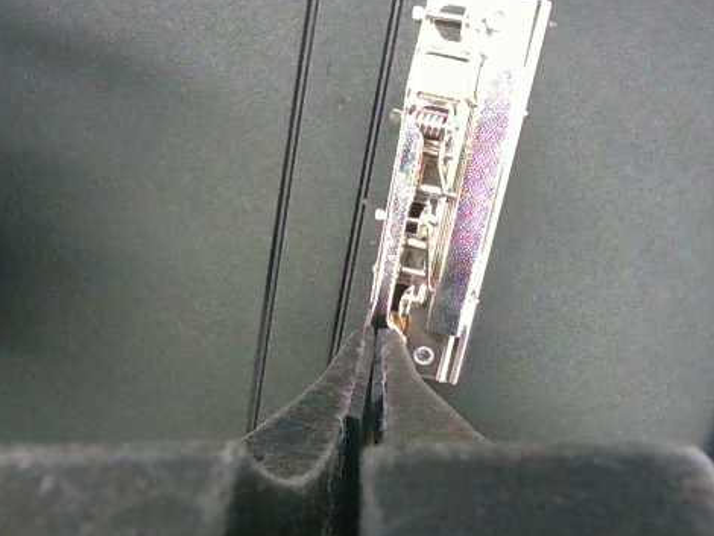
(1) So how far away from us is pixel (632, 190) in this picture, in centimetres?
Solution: Roughly 14.1 centimetres from the viewpoint.
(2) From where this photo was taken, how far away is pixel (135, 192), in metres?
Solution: About 0.157 metres.
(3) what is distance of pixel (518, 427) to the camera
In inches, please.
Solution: About 6.3 inches.
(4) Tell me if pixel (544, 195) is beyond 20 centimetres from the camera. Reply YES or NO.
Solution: NO.
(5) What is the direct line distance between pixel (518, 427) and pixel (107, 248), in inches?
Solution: Close to 4.8 inches.
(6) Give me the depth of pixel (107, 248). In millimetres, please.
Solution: The depth is 164 millimetres.
